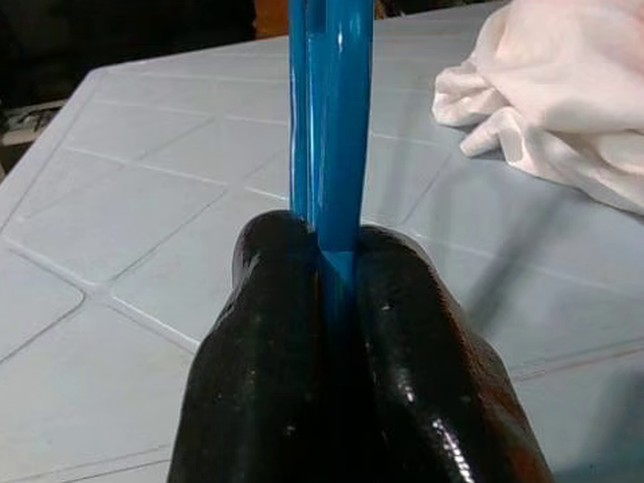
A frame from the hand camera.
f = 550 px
How far away does point x=349, y=99 sit from the point where this was shot? Answer in inches. Reply in plain English.
Answer: Depth: 2.8 in.
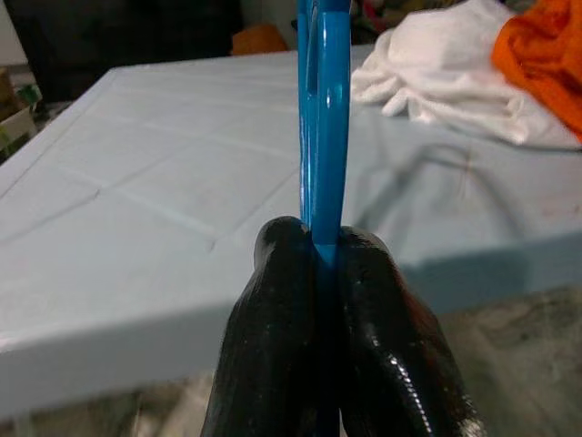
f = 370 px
How far away does point x=532, y=152 sit from the point where this was shot? Answer in inches. Reply in plain English.
Answer: Depth: 9.8 in.
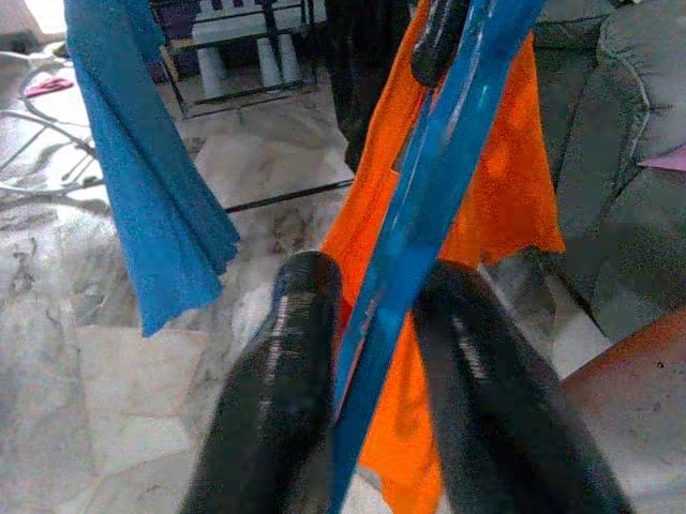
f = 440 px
How far away does point x=634, y=49 sit from the point where this was shot? Answer in inches. Reply in plain English.
Answer: Depth: 27.0 in.
